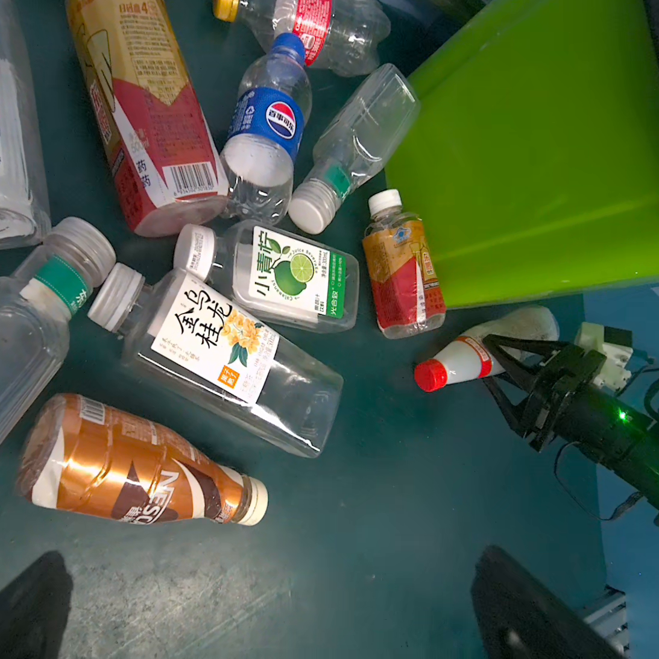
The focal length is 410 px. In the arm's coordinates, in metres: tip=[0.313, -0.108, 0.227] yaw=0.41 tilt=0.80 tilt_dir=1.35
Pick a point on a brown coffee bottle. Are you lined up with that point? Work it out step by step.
Brown coffee bottle: pixel (132, 467)
Where the gripper would land, going straight down: (124, 460)
Offset right in the image ≈ 0.005 m
Offset up in the image ≈ -0.004 m
Image right, in the arm's axes = (cos(yaw), sin(yaw)) = (cos(0.41), sin(0.41)) = (0.917, 0.399)
Image up, in the arm's axes = (-sin(yaw), cos(yaw)) = (-0.399, 0.917)
Move = offset right × image right + offset up × image up = 0.005 × (0.917, 0.399) + (-0.004) × (-0.399, 0.917) = (0.006, -0.002) m
Goal = tip + move = (0.313, -0.108) + (0.006, -0.002) = (0.319, -0.110) m
Length of the move = √(0.006² + (-0.002)²) = 0.006 m
Lined up (within 0.02 m)? 0.006 < 0.02, so yes
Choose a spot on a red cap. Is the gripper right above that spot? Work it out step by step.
Red cap: pixel (430, 375)
Where the gripper would land, going straight down: (124, 460)
Offset right in the image ≈ 0.304 m
Offset up in the image ≈ 0.045 m
Image right, in the arm's axes = (cos(yaw), sin(yaw)) = (cos(0.41), sin(0.41)) = (0.917, 0.399)
Image up, in the arm's axes = (-sin(yaw), cos(yaw)) = (-0.399, 0.917)
Move = offset right × image right + offset up × image up = 0.304 × (0.917, 0.399) + 0.045 × (-0.399, 0.917) = (0.261, 0.163) m
Goal = tip + move = (0.313, -0.108) + (0.261, 0.163) = (0.574, 0.055) m
Length of the move = √(0.261² + 0.163²) = 0.308 m
Lined up (within 0.02 m)? 0.308 ≥ 0.02, so no
